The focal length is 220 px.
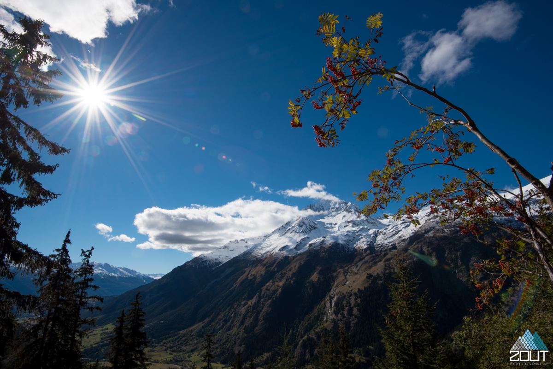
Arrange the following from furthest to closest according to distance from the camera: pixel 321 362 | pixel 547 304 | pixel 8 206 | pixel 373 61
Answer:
1. pixel 321 362
2. pixel 547 304
3. pixel 8 206
4. pixel 373 61

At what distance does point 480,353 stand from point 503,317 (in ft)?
12.7

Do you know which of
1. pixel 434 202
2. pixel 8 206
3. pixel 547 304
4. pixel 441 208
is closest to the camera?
pixel 434 202

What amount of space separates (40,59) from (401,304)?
2928 centimetres

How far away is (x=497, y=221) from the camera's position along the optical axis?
5965 millimetres

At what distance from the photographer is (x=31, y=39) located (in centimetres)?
1226

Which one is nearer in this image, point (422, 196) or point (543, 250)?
point (543, 250)

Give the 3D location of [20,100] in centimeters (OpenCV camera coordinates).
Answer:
(-1396, -458, 1209)

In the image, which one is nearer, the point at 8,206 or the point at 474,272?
the point at 474,272

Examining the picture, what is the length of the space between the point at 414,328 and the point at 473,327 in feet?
37.2

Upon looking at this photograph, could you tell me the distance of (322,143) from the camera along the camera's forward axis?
15.8 ft

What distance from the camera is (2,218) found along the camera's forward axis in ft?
34.8

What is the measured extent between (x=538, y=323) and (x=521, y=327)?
1.56 meters

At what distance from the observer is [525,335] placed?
504 inches

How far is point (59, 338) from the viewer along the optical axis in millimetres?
18484

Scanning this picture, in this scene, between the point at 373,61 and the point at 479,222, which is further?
the point at 479,222

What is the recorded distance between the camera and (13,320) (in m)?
10.7

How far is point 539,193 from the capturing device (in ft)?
13.2

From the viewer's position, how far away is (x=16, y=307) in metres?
10.3

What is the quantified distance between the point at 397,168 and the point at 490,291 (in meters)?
4.46

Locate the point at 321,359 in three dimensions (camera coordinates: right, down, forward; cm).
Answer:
(829, 3190, 4041)

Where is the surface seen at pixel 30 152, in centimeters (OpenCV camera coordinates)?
(-1338, -175, 1202)

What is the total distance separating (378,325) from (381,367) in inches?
124
